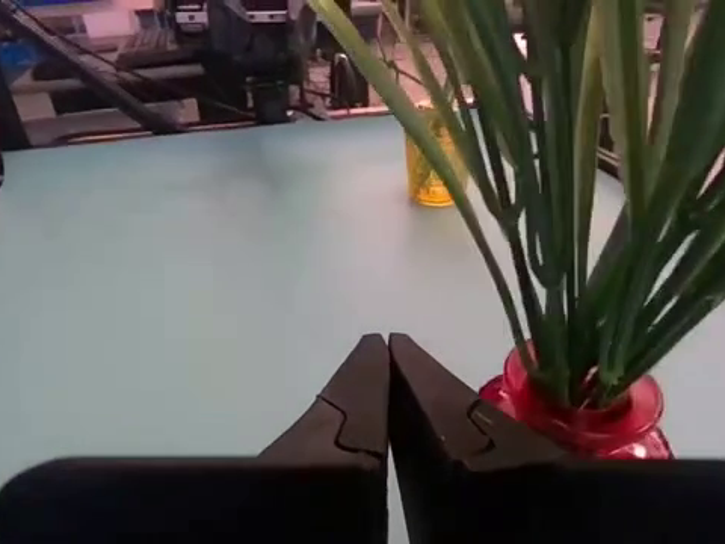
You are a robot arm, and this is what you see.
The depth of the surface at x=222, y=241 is 19.0 in.
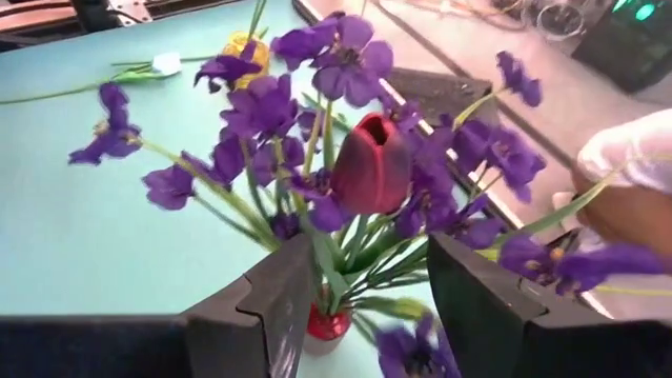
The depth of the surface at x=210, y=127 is 21.8 in.
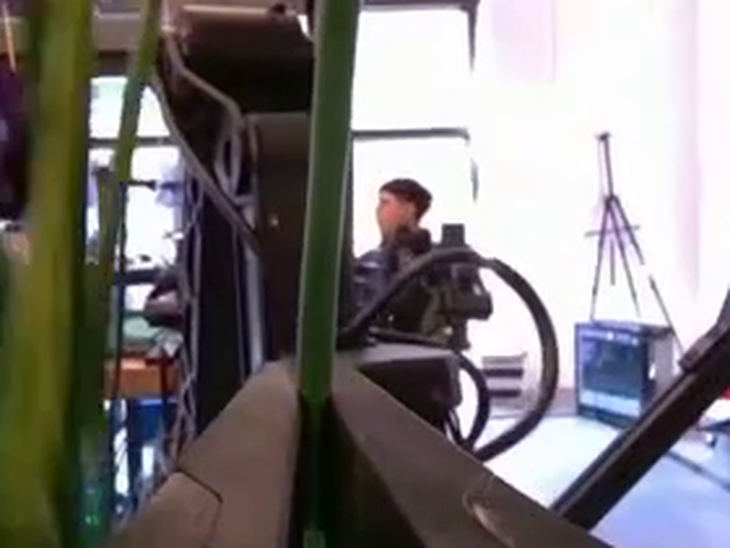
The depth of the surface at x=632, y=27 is 178.5 in.
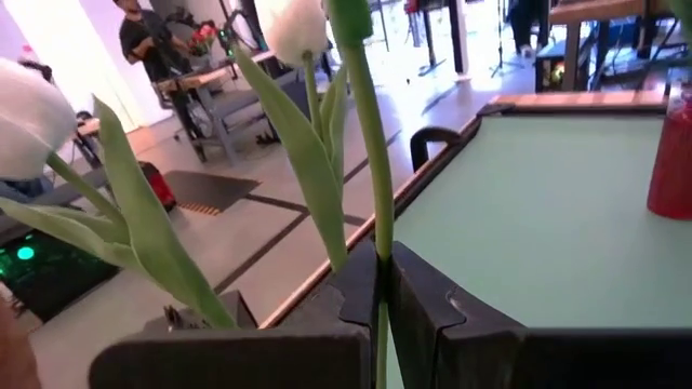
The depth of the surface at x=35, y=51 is 145.6 in.
